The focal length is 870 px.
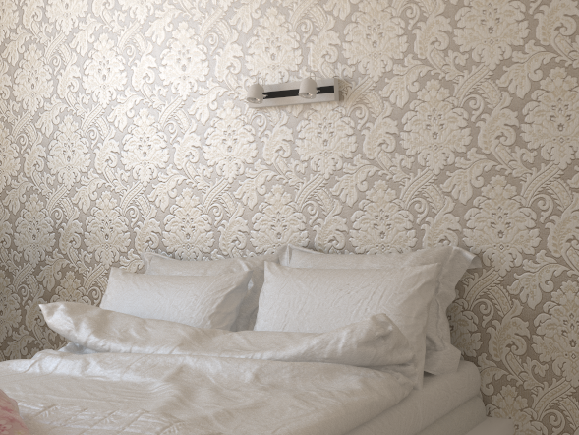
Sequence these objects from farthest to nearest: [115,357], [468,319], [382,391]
[468,319], [115,357], [382,391]

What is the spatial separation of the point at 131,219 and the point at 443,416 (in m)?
1.40

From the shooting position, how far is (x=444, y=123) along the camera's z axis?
8.12 feet

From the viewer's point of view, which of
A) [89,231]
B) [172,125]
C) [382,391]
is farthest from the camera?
[89,231]

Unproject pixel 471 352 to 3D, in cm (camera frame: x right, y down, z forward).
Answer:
(51, 38, 247)

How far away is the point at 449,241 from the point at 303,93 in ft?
2.07

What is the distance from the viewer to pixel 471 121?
2.43m

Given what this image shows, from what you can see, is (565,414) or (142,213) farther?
(142,213)

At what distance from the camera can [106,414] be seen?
64.9 inches

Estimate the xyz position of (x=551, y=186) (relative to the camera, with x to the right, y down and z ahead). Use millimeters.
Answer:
(713, -82, 2315)

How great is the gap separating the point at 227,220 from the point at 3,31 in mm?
1312

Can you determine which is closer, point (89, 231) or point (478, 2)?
point (478, 2)

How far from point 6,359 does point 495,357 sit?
6.52 feet

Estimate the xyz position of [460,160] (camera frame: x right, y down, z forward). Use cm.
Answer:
(49, -16, 246)

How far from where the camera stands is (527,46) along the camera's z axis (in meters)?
2.33

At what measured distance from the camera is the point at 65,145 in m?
3.31

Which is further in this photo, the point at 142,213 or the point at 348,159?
the point at 142,213

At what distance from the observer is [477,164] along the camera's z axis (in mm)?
2428

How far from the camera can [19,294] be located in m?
3.47

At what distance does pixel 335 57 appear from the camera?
105 inches

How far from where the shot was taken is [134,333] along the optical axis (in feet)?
8.12

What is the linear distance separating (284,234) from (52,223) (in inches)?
40.9

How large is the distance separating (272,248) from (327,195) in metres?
0.27
